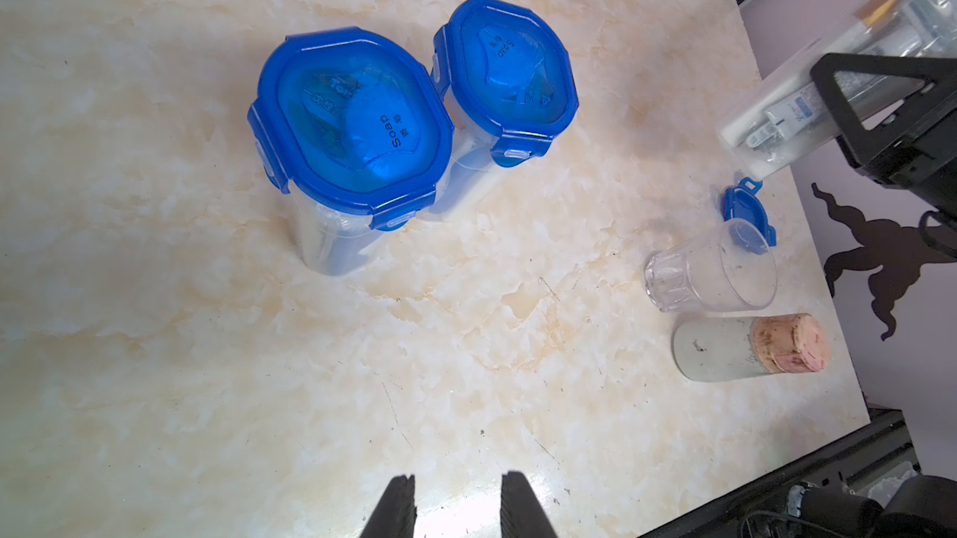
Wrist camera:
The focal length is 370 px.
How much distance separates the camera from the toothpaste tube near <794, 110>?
30.1 cm
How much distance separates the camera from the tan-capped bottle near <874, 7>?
26.6 cm
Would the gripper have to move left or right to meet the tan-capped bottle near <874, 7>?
Right
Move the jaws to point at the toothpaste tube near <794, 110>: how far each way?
27.9 cm right, then 7.4 cm up
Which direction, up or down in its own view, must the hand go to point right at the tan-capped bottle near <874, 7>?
Up
